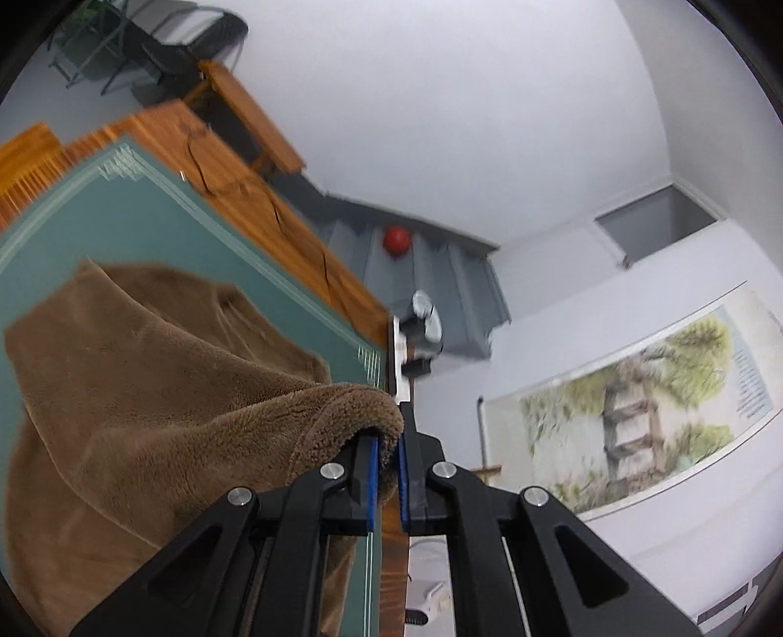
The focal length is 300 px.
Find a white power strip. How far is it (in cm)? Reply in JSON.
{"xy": [399, 352], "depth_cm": 77.5}
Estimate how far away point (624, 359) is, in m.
1.137
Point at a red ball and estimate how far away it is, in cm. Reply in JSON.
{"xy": [397, 239], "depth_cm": 199.1}
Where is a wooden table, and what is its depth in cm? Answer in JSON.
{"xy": [274, 210], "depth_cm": 59.6}
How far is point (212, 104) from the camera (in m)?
1.210
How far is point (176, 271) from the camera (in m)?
0.327
